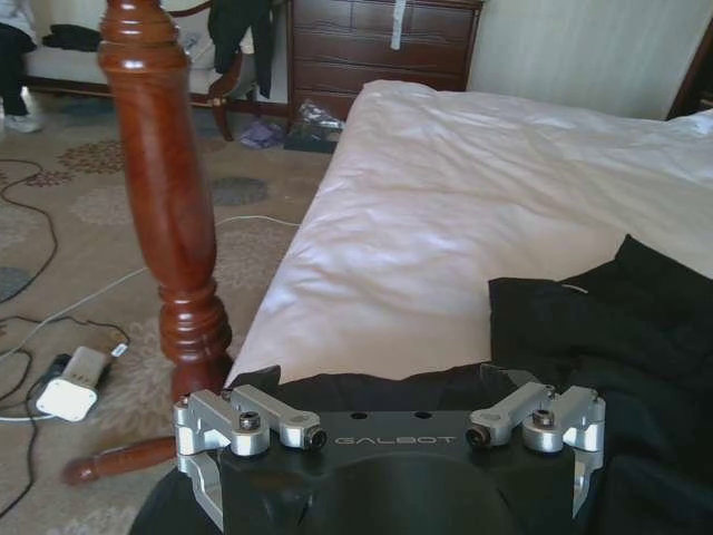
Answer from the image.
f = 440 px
Input: From the camera's viewpoint, is the point at [287, 23] closer in than the point at [548, 372]? Yes or no?
Output: No
Input: distance camera the point at [29, 386]
Output: Depth: 112 centimetres.
Input: How far off is the point at [642, 52] from the point at [617, 98]?
Output: My estimate is 31 centimetres.
Input: ok so the point at [90, 213] and the point at [461, 69], which one is further away from the camera in this shot
Output: The point at [461, 69] is further.
Input: is the point at [617, 98] closer than 560 centimetres to the camera
Yes or no?
Output: Yes
Input: depth from camera for the point at [642, 52]
Output: Its depth is about 306 centimetres.
